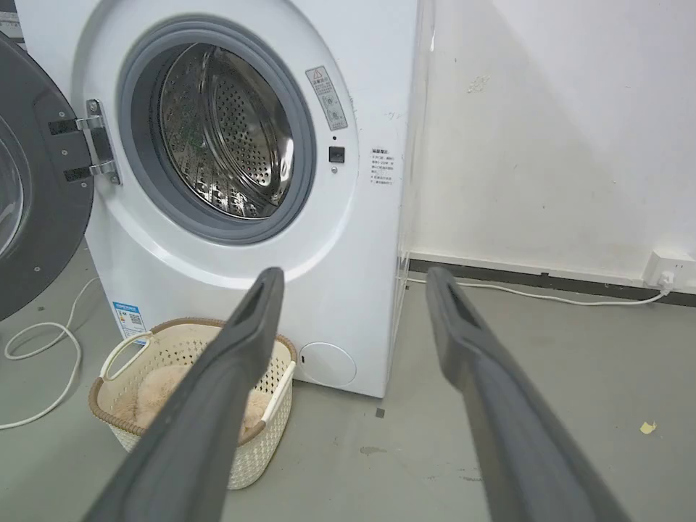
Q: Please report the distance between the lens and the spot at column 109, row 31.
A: 50.3 cm
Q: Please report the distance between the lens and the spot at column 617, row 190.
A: 90.0 cm
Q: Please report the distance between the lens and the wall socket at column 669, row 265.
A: 92.2 cm
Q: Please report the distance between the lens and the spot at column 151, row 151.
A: 61.8 cm
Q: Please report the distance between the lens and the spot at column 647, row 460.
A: 60.4 cm
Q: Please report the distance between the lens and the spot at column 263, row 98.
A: 79.9 cm
